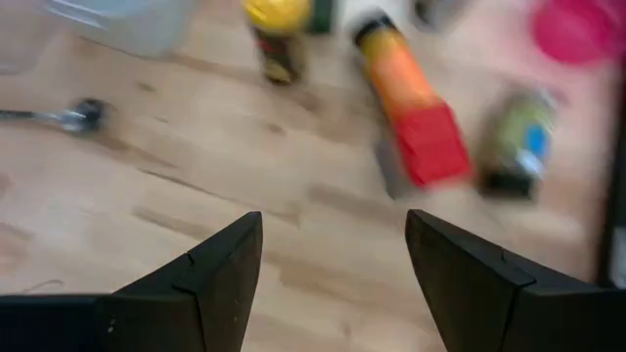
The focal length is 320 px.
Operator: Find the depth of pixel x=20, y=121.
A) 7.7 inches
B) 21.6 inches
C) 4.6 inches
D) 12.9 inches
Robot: D
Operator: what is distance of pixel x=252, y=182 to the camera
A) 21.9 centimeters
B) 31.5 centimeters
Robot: B
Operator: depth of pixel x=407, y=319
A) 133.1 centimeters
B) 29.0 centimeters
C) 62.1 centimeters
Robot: B
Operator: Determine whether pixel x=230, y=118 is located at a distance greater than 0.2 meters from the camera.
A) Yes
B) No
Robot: A
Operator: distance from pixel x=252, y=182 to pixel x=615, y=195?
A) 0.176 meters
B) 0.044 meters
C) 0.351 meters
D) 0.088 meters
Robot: C
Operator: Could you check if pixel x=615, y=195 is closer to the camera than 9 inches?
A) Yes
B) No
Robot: B
